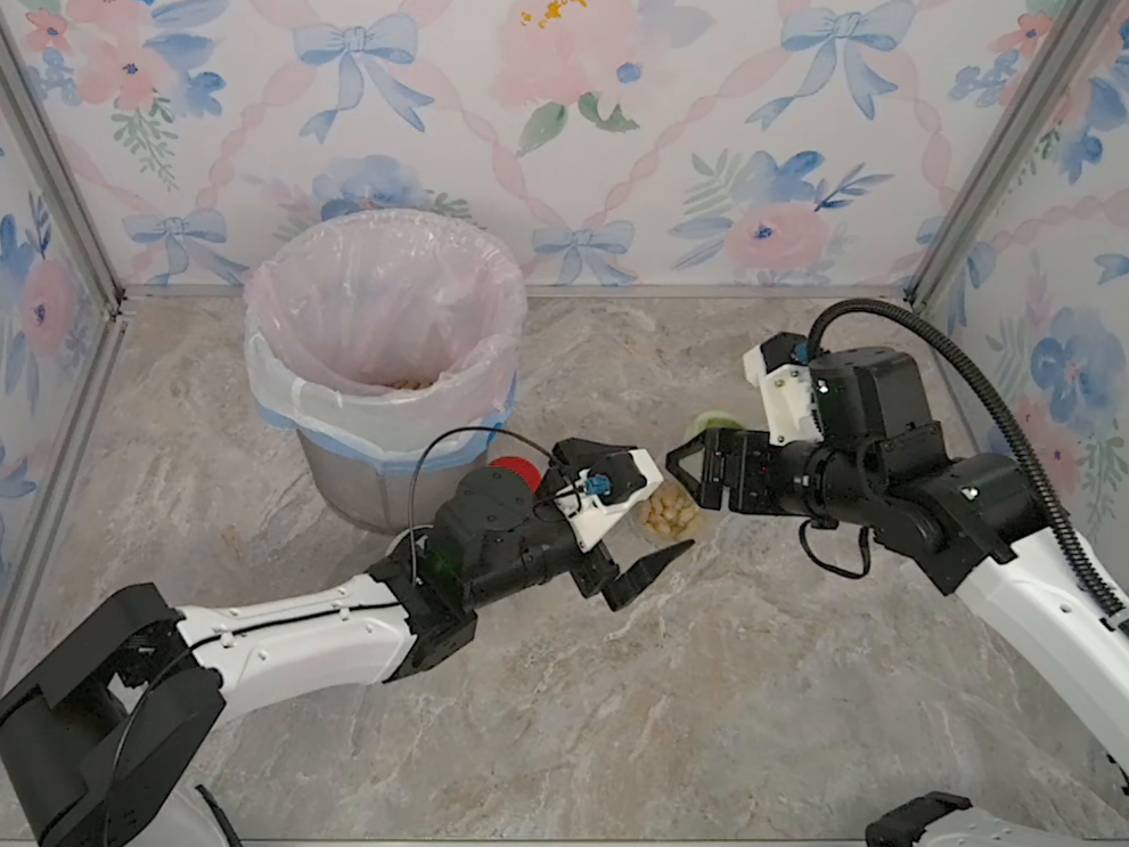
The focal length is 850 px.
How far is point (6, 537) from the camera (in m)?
1.01
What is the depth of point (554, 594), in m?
0.94
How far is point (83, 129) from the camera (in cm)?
105.3
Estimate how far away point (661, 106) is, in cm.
104.5
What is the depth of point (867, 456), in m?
0.56
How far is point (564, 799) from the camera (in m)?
0.81
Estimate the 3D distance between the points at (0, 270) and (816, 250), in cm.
107.6
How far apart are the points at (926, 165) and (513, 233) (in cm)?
54.4
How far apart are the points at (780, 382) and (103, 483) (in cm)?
78.6
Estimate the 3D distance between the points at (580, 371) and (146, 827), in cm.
79.7
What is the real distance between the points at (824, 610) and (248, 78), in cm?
90.0
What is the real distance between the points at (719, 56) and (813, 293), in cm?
42.6
